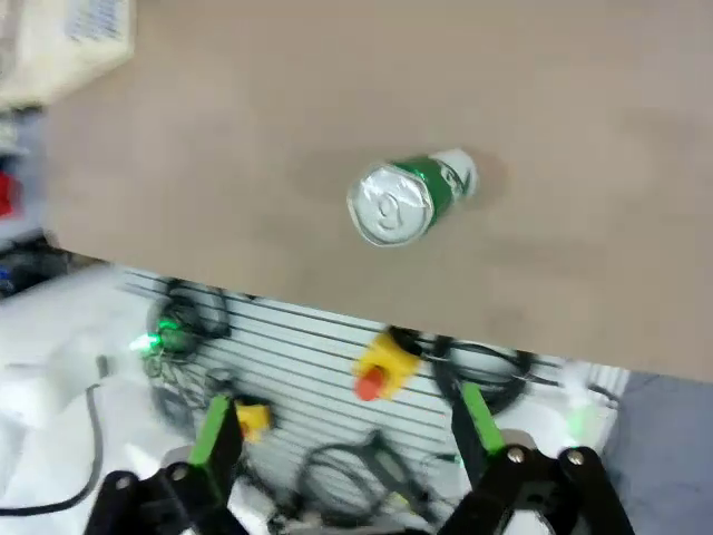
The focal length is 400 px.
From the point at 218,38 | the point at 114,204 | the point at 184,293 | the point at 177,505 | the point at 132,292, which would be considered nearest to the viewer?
the point at 177,505

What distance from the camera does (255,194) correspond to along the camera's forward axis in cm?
43.8

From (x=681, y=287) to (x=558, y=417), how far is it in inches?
11.04

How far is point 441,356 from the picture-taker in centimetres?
53.1

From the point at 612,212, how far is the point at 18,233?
2.842 meters

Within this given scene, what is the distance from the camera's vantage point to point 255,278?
0.478 metres

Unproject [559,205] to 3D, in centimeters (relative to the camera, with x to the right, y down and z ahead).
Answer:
(17.1, -6.0, 30.3)

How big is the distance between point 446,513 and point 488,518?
0.690 meters

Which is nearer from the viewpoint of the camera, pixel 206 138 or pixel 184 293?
pixel 206 138

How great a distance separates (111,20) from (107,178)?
0.263 m

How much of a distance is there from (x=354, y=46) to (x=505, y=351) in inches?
15.86

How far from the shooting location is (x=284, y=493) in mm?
840

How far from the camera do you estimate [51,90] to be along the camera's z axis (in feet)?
1.883

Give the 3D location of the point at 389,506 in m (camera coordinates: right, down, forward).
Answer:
(0.067, 0.451, 0.702)

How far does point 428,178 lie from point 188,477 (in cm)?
19.2

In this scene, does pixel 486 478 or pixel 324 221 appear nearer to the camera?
pixel 486 478

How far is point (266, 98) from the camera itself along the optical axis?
39.3 centimetres

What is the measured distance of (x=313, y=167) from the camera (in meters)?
0.395

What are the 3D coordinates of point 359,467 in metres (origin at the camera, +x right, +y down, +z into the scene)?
(0.008, 0.359, 0.704)

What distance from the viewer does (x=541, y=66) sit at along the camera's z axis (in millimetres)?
270

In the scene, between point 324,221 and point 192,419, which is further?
point 192,419

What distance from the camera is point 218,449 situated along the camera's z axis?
0.105 metres

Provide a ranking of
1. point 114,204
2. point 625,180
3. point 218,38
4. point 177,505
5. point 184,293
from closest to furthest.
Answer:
point 177,505
point 625,180
point 218,38
point 114,204
point 184,293
